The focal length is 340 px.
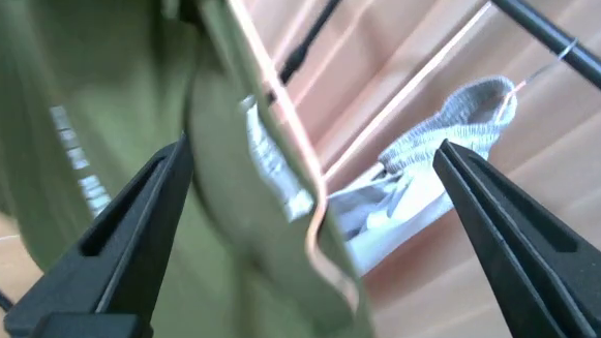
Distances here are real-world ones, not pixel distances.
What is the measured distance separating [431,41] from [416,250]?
476 millimetres

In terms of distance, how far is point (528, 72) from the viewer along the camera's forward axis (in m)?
0.596

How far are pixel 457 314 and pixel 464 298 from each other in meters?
0.048

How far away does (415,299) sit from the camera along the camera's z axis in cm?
83.8

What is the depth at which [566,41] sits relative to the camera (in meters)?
0.369

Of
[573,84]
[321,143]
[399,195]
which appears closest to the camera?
[399,195]

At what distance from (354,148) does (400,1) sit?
34.7 centimetres

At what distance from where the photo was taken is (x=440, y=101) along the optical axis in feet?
2.298

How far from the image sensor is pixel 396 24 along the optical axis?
723 millimetres

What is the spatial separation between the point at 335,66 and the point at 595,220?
594 mm

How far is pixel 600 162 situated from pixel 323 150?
22.59 inches

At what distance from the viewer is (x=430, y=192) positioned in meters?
0.381

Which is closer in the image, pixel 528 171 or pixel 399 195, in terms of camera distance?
pixel 399 195

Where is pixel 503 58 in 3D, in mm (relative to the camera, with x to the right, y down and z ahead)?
(368, -201, 615)

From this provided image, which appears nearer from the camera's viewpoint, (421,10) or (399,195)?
(399,195)

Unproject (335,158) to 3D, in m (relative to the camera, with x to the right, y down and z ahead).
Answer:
(0.094, -0.028, 0.910)

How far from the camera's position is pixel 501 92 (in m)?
0.446

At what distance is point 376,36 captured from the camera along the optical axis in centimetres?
75.8

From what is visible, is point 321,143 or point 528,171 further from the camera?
point 321,143

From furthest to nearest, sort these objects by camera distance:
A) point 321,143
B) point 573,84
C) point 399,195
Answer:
point 321,143 → point 573,84 → point 399,195

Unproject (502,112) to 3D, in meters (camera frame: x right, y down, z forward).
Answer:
(0.240, -0.068, 0.405)

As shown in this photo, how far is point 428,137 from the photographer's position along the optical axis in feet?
1.376

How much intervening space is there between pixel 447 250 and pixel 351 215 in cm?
42.7
